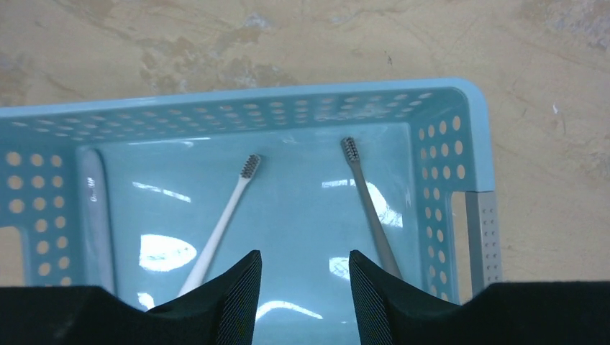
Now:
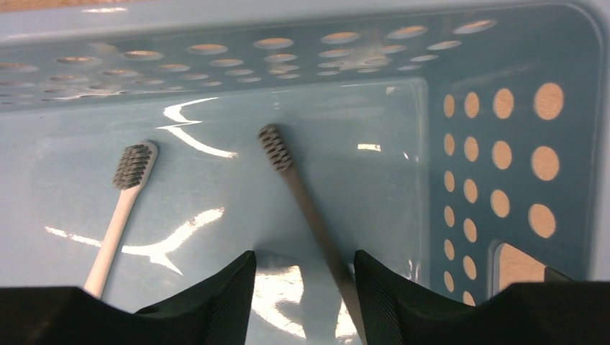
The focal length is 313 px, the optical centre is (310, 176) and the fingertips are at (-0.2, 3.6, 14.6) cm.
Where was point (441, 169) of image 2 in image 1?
[420, 167]
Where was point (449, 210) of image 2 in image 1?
[426, 189]
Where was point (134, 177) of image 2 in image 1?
[250, 172]
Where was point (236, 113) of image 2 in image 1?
[312, 138]
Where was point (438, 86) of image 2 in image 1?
[415, 124]
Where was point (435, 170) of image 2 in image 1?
[417, 170]
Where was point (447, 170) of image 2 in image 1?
[423, 167]
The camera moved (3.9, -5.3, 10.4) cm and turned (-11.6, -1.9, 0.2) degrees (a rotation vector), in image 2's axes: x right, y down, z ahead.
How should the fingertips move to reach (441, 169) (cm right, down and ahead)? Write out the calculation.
Same point in image 1: (420, 167)
Lens distortion: small
Corrected for the turn = (420, 167) rotated by (11.6, 1.9, -0.2) degrees = (435, 101)
Disparity in y = 101 − 169 = -68 px
Pixels from centre = 101 − 176 = -75 px
Depth = (focal length × move down − pixels from centre × move ahead) / disparity = (313 × (-5.3) − (-75) × 10.4) / (-68) = (-1658.9 − (-780)) / (-68) = -878.9 / (-68) = 12.9 cm
Right of the camera = (x − centre x) × depth / focal length = (441 − 310) × 12.9 / 313 = 5.4 cm
Down from the camera = (y − centre y) × depth / focal length = (169 − 176) × 12.9 / 313 = -0.3 cm
Offset = (right, down, depth) − fingertips = (5.4, -0.3, 12.9) − (-0.2, 3.6, 14.6) = (5.6, -3.9, -1.7) cm
Is that point where the fingertips would close? no
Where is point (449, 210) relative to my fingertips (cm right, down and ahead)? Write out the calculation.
Same point in image 1: (426, 189)
Lens distortion: small
Corrected for the turn = (426, 189) rotated by (11.6, 1.9, -0.2) degrees = (439, 124)
Disparity in y = 124 − 210 = -86 px
Pixels from centre = 124 − 176 = -52 px
Depth = (focal length × move down − pixels from centre × move ahead) / disparity = (313 × (-5.3) − (-52) × 10.4) / (-86) = (-1658.9 − (-540.8)) / (-86) = -1118.1 / (-86) = 13.0 cm
Right of the camera = (x − centre x) × depth / focal length = (449 − 310) × 13.0 / 313 = 5.8 cm
Down from the camera = (y − centre y) × depth / focal length = (210 − 176) × 13.0 / 313 = 1.4 cm
Offset = (right, down, depth) − fingertips = (5.8, 1.4, 13.0) − (-0.2, 3.6, 14.6) = (6.0, -2.2, -1.6) cm
Is that point where the fingertips would close? no
